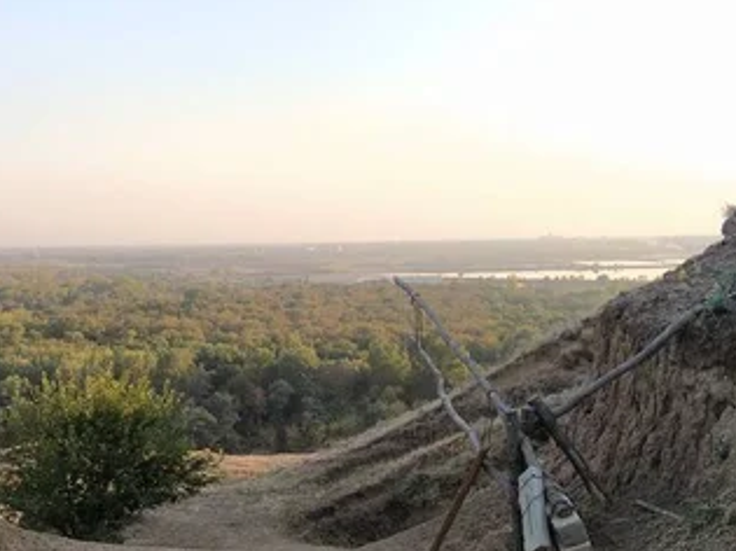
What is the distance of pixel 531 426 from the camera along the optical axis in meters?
9.75

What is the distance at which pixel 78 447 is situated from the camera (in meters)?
15.6

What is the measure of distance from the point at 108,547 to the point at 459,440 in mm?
8100

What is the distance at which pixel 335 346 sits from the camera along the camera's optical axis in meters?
62.0

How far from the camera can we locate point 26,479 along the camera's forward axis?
1561 cm

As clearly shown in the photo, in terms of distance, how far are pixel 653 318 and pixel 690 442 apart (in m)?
2.34

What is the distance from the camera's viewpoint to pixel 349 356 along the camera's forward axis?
56.5m

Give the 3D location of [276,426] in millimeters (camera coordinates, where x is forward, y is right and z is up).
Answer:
(44250, -4042, -6712)

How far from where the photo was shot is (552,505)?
9028 millimetres

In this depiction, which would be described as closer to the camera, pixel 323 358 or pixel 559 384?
pixel 559 384

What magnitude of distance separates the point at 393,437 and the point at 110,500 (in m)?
7.95

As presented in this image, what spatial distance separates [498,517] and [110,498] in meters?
7.26

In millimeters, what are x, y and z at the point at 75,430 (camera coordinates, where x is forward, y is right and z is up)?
(15798, -4738, -2515)

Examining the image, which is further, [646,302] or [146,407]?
[146,407]

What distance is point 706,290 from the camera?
37.9 feet

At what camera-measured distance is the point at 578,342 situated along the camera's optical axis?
2065 cm

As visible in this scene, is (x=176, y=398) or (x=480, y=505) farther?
(x=176, y=398)

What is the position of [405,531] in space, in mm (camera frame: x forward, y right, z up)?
(15176, 571, -3892)

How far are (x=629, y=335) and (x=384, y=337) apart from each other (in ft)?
168

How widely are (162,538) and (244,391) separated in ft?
96.8

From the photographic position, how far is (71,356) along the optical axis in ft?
141

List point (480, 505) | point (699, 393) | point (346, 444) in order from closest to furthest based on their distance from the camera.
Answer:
point (699, 393)
point (480, 505)
point (346, 444)

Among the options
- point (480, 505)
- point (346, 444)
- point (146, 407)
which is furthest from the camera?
point (346, 444)
